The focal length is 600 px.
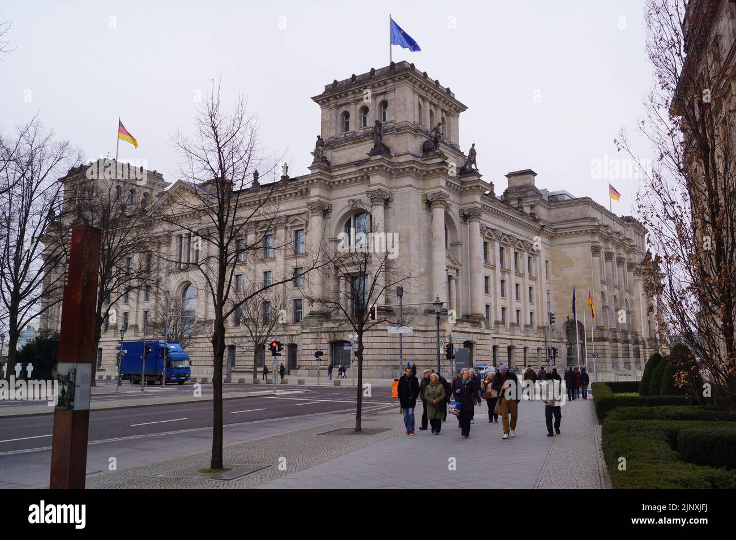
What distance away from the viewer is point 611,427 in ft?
38.1

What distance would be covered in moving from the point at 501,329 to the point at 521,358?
19.6ft

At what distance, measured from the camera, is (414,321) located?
53.5m

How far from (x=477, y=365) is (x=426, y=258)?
10.9 m

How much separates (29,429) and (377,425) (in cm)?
1082

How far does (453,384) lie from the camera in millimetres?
21188

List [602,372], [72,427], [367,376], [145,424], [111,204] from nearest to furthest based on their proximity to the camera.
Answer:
[72,427] < [145,424] < [111,204] < [367,376] < [602,372]

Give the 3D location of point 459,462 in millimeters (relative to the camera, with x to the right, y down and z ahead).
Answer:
(1844, 3876, 12180)

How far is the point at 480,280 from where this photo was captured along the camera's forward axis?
61.6m

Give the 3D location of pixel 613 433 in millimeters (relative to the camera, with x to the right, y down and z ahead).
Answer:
(4467, 2966, 10969)

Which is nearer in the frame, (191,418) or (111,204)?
(191,418)

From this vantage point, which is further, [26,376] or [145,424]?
[26,376]

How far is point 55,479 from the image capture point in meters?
7.24

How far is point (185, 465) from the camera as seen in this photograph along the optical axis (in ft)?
39.3

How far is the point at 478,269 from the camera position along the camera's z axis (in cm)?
6162

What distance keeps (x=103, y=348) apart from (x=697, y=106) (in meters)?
78.3

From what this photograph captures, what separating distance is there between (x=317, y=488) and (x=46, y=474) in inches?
215

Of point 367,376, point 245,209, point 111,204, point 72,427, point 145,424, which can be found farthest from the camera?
point 245,209

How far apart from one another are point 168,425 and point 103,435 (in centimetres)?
280

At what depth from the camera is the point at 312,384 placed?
4906 centimetres

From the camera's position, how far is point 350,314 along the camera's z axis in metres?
49.5

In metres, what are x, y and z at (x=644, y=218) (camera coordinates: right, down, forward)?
(6.33, -1.17, 13.83)
